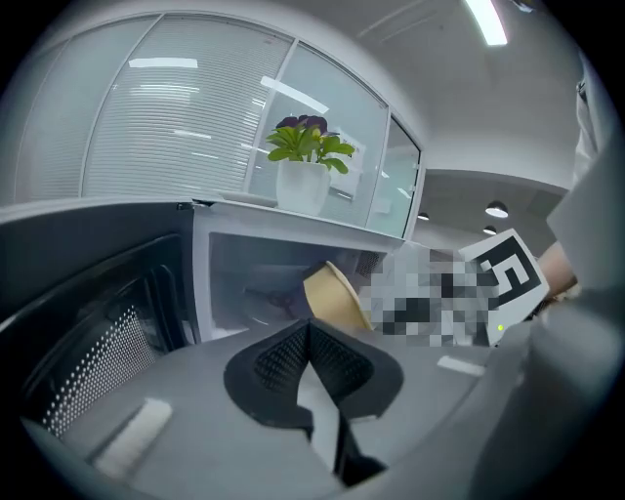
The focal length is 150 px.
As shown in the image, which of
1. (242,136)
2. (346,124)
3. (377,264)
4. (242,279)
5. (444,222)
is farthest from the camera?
(444,222)

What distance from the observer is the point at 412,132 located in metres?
1.377

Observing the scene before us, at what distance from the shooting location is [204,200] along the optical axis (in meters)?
0.117

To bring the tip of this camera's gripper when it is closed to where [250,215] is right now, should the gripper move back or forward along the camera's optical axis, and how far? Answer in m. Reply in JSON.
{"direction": "forward", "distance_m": 0.033}

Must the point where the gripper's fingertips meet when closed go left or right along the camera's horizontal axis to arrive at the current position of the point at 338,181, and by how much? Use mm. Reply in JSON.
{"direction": "right", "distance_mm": 213}

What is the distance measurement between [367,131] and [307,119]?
1380 mm

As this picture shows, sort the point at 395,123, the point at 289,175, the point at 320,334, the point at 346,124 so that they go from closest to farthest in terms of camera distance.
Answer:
the point at 320,334
the point at 289,175
the point at 346,124
the point at 395,123

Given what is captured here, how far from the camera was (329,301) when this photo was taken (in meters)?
0.142

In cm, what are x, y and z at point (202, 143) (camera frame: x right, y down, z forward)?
(-58.3, -57.0, 59.1)

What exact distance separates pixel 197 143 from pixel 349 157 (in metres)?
1.059

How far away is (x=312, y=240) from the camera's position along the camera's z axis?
0.183 meters

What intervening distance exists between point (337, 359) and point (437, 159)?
2785 mm

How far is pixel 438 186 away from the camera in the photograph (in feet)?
6.674

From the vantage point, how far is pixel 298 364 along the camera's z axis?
0.083 meters

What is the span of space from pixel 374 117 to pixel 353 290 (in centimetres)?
169.5

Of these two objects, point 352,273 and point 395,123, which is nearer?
point 352,273

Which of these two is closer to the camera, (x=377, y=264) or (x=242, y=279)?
(x=377, y=264)

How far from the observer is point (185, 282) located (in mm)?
106

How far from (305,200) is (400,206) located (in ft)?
6.492

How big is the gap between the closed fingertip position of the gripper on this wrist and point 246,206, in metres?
0.122

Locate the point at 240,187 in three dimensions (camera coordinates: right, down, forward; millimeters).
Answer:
(-403, -355, 775)

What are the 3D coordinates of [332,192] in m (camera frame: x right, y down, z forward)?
(0.173, -0.428, 1.094)

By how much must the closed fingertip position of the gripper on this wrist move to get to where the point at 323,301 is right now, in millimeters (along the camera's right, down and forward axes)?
(6, 1, 35)

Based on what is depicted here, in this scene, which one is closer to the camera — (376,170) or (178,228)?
(178,228)

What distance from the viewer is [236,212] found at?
136 millimetres

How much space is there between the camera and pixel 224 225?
135 mm

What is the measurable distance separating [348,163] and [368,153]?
0.293 meters
